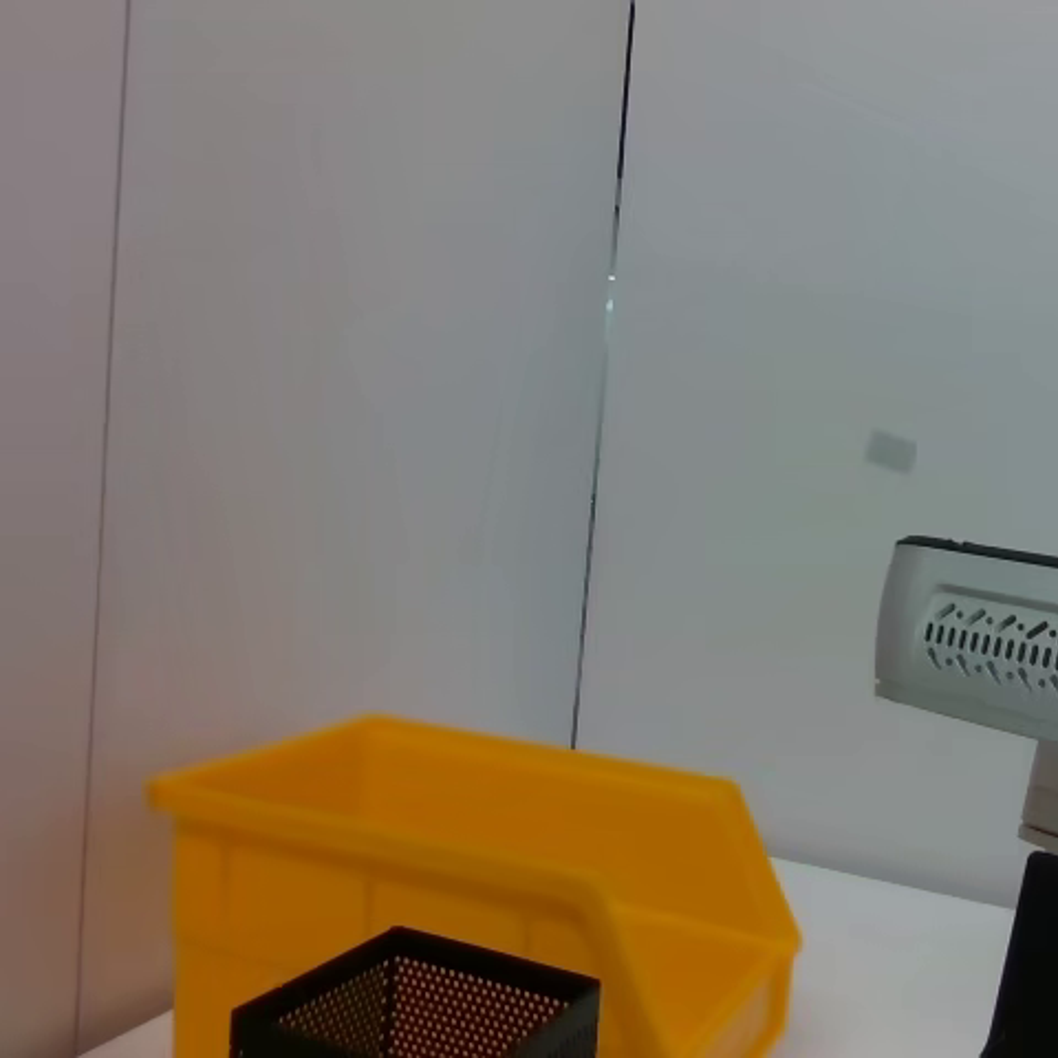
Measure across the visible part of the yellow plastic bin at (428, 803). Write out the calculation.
Real span ~ 23.2 cm
Edge pixels: (175, 888), (779, 888)
Apparent span = 779 - 175 = 604 px
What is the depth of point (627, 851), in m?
0.566
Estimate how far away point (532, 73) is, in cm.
77.0
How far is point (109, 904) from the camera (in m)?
0.553
